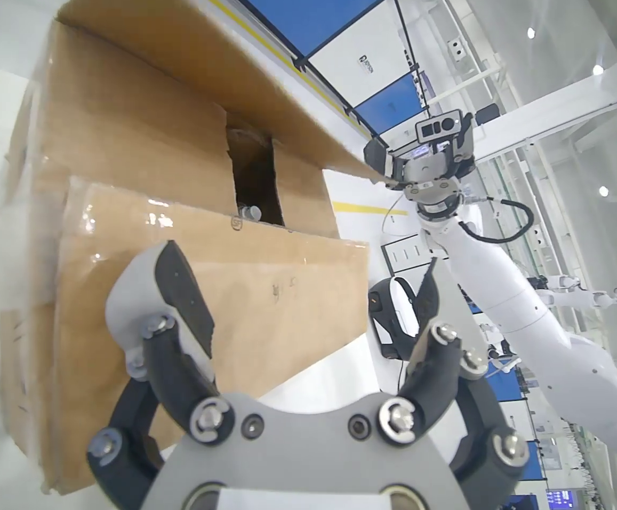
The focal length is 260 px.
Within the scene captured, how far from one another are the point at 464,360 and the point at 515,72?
23.853 ft

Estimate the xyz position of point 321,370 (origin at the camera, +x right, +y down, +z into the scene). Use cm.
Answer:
(2.7, 23.3, 51.5)

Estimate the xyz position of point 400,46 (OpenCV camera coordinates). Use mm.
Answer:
(1038, -2353, 2710)

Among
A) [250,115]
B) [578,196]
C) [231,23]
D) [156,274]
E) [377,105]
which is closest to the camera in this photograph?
[156,274]

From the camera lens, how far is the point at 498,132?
4705mm

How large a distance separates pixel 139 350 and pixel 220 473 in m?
0.048

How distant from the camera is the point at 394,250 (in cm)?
304.3

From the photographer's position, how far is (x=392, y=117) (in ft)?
13.539

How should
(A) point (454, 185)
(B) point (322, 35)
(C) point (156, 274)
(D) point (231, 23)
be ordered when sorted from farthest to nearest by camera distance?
(B) point (322, 35) > (D) point (231, 23) > (A) point (454, 185) > (C) point (156, 274)

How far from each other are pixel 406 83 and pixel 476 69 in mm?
2678

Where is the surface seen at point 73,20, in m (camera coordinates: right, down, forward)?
(-0.132, -0.130, 0.122)

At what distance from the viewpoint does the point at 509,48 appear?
463.0cm

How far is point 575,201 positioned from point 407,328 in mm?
6310

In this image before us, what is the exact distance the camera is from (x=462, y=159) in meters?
0.303

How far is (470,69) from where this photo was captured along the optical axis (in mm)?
4726

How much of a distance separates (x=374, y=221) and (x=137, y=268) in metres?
3.338

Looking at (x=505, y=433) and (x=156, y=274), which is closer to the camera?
(x=505, y=433)

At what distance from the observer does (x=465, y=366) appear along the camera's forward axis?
7.6 centimetres

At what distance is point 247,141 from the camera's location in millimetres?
271

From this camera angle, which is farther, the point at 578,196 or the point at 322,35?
the point at 578,196

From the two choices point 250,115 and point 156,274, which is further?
point 250,115

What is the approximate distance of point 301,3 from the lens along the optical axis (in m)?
1.963

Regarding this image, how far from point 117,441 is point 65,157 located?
0.448ft
